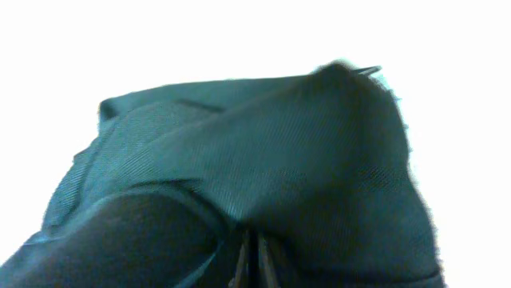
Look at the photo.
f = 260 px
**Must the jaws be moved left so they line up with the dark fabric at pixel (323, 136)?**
no

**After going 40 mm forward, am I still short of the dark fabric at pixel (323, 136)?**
no

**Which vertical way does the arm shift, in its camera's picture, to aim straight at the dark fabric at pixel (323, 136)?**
up

